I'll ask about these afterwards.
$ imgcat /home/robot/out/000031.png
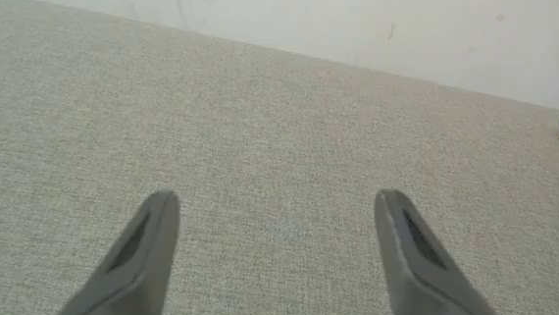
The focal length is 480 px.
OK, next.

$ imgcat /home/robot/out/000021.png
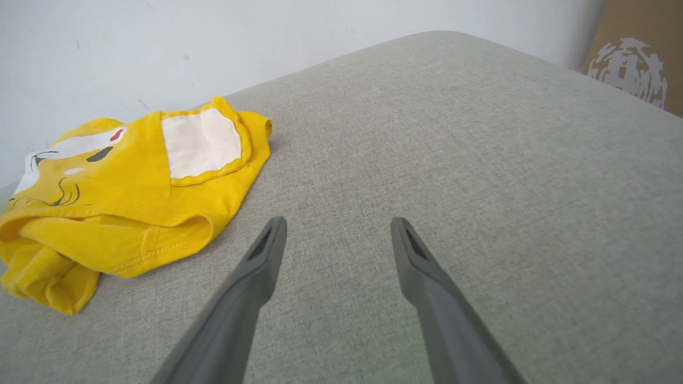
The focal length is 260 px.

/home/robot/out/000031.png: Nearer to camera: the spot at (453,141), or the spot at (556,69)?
That would be the spot at (453,141).
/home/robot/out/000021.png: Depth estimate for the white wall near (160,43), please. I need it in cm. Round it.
About 46 centimetres from the camera.
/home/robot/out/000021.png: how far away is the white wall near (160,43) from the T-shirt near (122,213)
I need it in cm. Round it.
About 44 centimetres.
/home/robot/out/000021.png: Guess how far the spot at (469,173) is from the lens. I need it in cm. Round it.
The camera is 17 centimetres from the spot at (469,173).
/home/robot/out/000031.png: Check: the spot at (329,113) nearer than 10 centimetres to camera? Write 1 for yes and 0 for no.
0
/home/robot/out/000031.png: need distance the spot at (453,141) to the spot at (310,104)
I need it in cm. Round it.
11 centimetres or so.
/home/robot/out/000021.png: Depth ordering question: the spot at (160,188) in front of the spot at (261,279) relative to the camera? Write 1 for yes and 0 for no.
0
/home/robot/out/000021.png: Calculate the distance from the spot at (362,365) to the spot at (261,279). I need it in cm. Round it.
Estimated: 7 centimetres.
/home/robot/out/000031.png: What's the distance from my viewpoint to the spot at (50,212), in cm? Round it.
It's about 23 centimetres away.
